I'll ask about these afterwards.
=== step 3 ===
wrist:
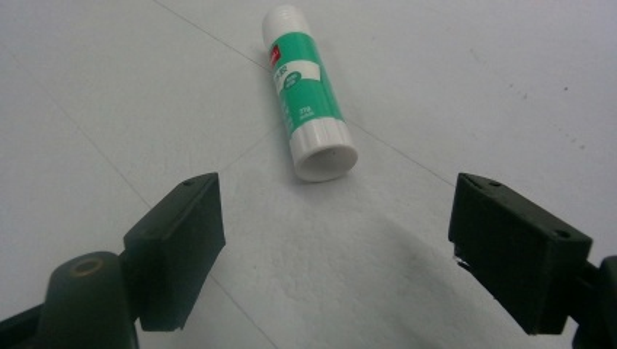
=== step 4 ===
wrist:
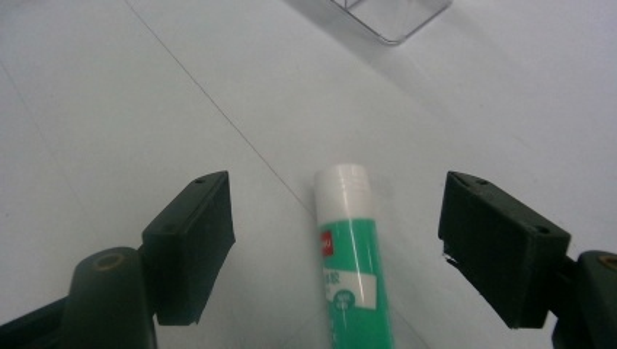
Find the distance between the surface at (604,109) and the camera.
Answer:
about 0.17 metres
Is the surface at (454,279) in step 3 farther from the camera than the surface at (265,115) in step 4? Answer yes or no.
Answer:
no
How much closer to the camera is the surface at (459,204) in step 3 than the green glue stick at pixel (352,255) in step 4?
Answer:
0.04 metres
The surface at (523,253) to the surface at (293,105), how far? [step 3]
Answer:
about 0.10 metres
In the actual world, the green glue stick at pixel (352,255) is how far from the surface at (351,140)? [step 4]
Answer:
about 0.07 metres
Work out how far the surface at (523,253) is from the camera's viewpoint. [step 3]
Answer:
about 0.07 metres
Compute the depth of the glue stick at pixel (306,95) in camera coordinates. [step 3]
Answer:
about 0.13 metres
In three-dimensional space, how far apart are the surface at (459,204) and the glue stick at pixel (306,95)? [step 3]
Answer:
about 0.07 metres
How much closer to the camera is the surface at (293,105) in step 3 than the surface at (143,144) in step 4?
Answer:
0.05 metres
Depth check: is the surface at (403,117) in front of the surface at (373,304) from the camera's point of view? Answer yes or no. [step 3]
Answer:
no
